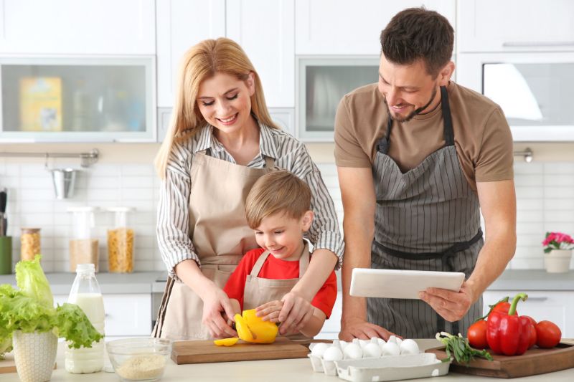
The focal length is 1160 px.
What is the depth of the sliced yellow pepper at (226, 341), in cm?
277.5
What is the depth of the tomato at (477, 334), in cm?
265.5
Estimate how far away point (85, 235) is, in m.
5.19
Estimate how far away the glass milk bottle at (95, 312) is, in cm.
262.4
